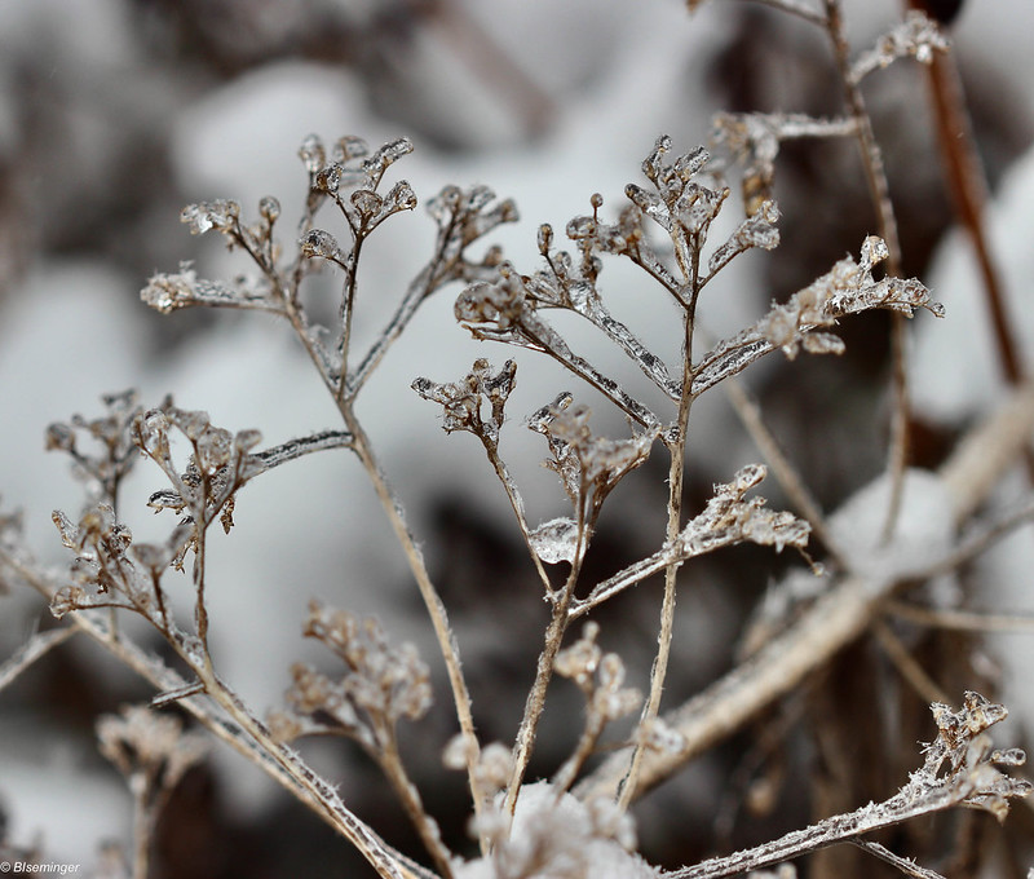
[request] From the image, estimate how long the curved stem @ (425, 593) really is. (in inches)
[reply] Approx. 1.1 in.
[request] How far apart are the vertical stalk @ (672, 524) and the curved stem @ (425, 593) in real space, point to point, in inches?
[reply] Approx. 0.6 in.
